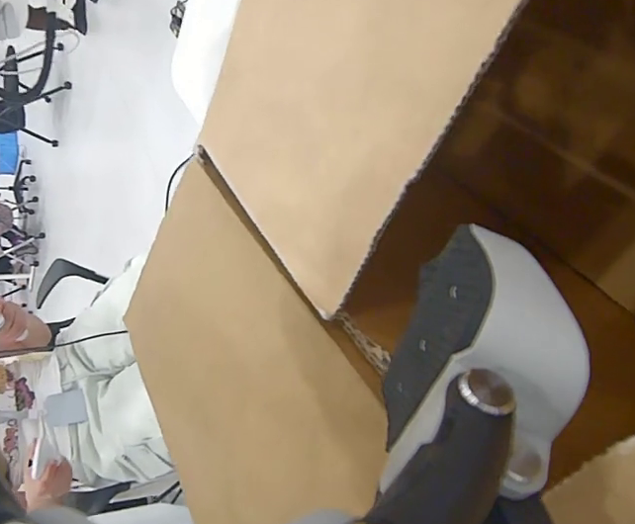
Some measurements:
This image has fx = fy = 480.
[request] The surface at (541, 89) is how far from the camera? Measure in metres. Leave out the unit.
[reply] 0.257
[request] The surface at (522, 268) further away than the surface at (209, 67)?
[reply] no
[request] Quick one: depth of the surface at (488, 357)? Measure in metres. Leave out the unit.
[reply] 0.086
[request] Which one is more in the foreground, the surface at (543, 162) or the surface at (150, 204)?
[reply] surface at (543, 162)
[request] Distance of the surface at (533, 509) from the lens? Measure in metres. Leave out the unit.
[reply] 0.084
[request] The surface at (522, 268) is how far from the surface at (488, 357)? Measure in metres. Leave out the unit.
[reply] 0.020
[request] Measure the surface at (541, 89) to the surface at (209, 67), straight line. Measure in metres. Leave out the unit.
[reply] 0.346
